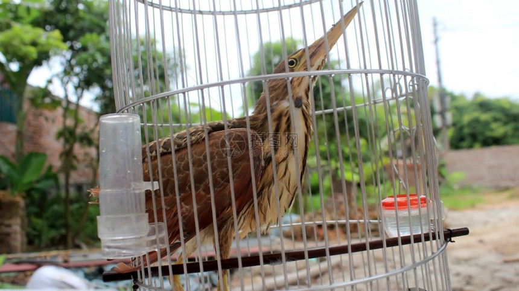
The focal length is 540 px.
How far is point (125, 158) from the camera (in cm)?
41.8
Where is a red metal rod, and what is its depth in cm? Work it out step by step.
Position in the image: (292, 255)
Endpoints: (102, 279), (468, 233)
Apparent size = √((468 - 102)² + (279 - 233)²) = 369 px
Real size ≈ 30.6 cm
Depth = focal length × real size / apparent size = 540 × 30.6 / 369 = 44.8 cm
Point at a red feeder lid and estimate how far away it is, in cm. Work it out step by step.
Position in the image: (404, 201)
Endpoints: (381, 203), (426, 200)
Apparent size = √((426 - 381)² + (203 - 200)²) = 45 px
Real size ≈ 4.6 cm
Depth = focal length × real size / apparent size = 540 × 4.6 / 45 = 55.2 cm
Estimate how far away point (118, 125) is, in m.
0.41
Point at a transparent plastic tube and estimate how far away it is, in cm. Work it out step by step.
Position in the image: (121, 188)
Endpoints: (119, 114), (124, 256)
Apparent size = √((124 - 119)² + (256 - 114)²) = 142 px
Real size ≈ 11.0 cm
Depth = focal length × real size / apparent size = 540 × 11.0 / 142 = 41.8 cm
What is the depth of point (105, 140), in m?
0.41
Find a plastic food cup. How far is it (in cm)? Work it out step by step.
Position in the image: (405, 214)
Endpoints: (382, 215), (428, 213)
Apparent size = √((428 - 382)² + (215 - 213)²) = 46 px
Real size ≈ 4.6 cm
Depth = focal length × real size / apparent size = 540 × 4.6 / 46 = 54.0 cm
